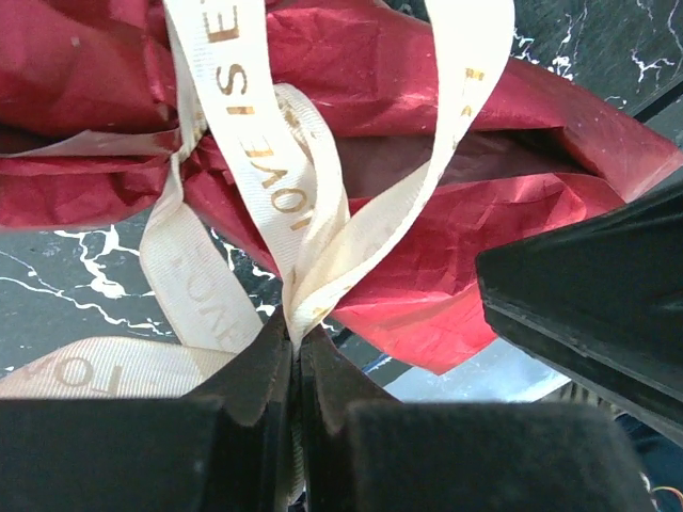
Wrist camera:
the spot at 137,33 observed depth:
10.1 cm
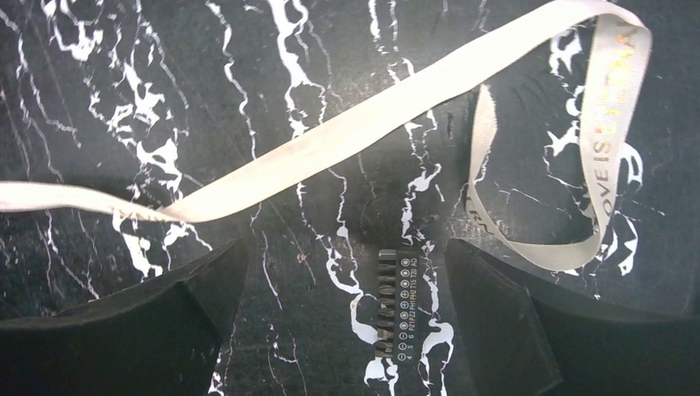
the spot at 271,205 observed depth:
22.6 cm
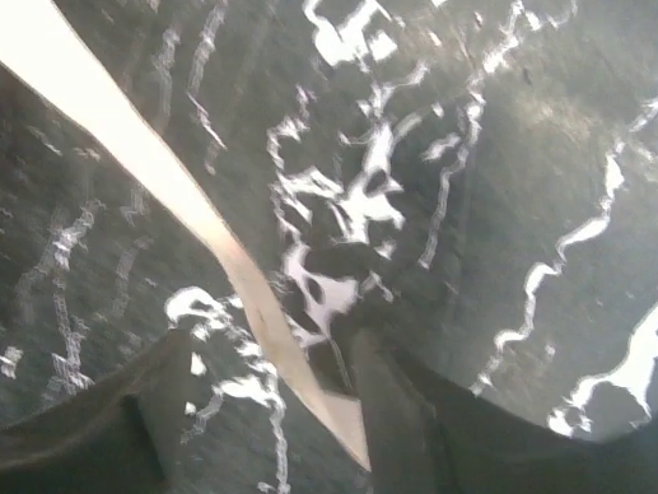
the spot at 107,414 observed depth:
8.2 cm
